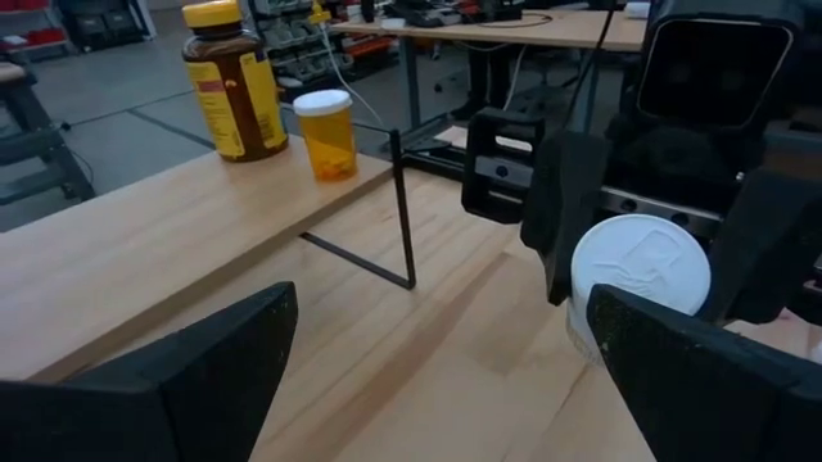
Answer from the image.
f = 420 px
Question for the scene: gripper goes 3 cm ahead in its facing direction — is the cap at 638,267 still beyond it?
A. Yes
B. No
B
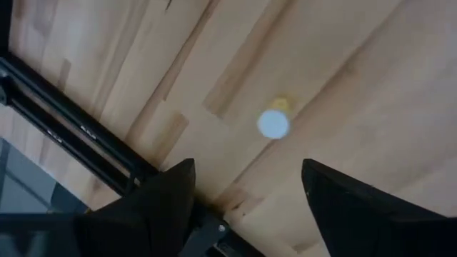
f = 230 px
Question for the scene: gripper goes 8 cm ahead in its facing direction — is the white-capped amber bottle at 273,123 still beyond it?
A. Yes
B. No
A
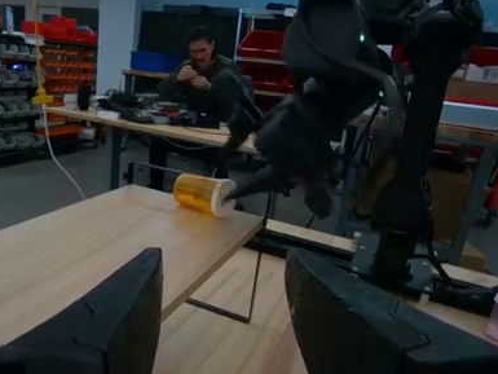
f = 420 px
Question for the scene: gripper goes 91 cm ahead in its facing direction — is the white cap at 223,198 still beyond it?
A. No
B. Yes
A
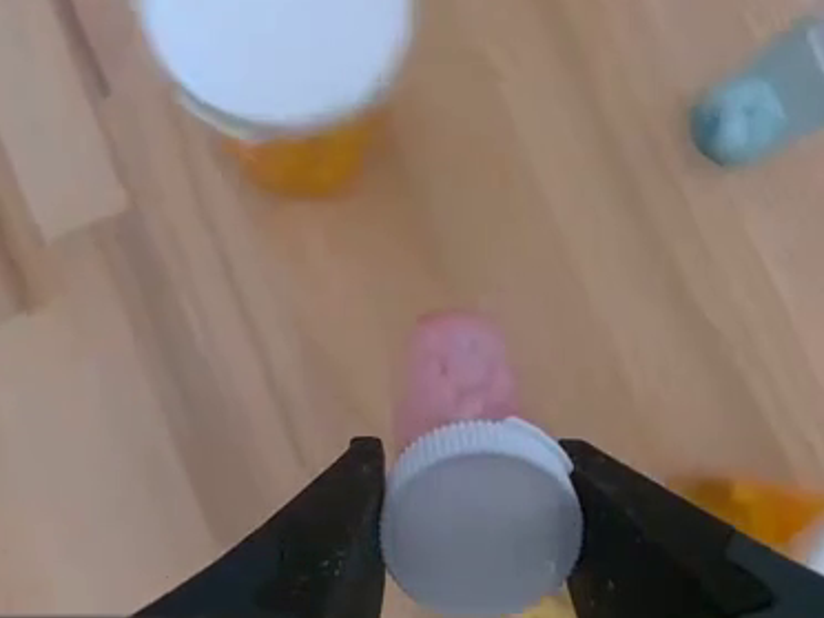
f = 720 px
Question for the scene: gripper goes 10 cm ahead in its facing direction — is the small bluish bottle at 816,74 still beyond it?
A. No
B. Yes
A
